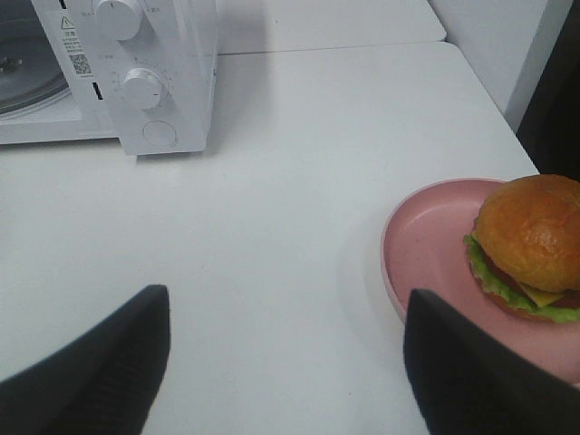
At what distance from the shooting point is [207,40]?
1.861 ft

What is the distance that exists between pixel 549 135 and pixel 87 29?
0.532m

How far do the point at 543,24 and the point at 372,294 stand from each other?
0.337 meters

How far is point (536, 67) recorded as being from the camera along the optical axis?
511 mm

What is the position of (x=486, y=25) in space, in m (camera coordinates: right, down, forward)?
(0.253, -0.228, 0.591)

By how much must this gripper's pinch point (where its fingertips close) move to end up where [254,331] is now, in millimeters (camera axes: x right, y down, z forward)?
(-30, 76, 258)

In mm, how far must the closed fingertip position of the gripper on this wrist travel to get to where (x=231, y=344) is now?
270

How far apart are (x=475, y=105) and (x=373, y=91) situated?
4.92 inches

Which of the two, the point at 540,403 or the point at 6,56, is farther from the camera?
the point at 6,56

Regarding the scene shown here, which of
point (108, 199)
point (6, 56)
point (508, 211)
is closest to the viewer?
point (508, 211)

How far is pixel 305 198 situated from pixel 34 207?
0.945ft

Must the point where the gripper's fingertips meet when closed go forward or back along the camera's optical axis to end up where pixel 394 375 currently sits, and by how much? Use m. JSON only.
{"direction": "forward", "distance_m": 0.228}

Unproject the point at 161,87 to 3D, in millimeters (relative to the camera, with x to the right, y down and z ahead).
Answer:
(-126, -112, 446)

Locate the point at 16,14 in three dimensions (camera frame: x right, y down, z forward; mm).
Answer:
(-387, -265, 646)

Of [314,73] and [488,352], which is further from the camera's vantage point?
[314,73]

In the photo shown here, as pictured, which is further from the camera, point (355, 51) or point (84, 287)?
point (355, 51)

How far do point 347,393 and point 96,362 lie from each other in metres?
0.297

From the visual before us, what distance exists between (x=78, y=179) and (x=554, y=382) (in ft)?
1.703

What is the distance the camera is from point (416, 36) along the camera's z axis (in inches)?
26.46

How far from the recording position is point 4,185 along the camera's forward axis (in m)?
0.511

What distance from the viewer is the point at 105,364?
0.261 feet

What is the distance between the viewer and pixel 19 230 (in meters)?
0.466

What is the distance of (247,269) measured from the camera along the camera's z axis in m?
0.420

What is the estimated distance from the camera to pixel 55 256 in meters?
0.442

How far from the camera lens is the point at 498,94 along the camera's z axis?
0.571 m

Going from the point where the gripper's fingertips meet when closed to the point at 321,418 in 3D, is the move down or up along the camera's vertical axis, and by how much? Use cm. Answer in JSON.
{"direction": "down", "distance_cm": 12.5}

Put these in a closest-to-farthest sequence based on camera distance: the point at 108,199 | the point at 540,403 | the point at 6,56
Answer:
the point at 540,403
the point at 108,199
the point at 6,56
